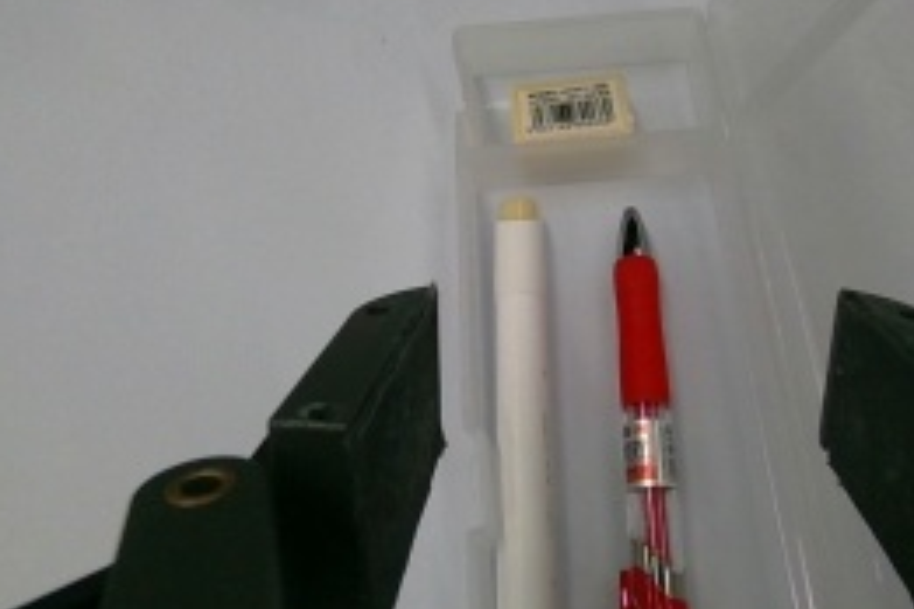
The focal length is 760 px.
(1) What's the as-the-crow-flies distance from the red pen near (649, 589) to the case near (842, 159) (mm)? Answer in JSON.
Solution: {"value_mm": 102}
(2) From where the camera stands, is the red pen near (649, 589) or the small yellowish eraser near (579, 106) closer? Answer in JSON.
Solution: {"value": "red pen"}
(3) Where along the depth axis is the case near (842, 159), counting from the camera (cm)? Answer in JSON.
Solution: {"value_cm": 16.7}
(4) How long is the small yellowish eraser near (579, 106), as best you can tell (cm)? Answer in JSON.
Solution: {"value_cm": 3.2}
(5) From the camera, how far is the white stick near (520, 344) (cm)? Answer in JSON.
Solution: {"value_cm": 18.7}
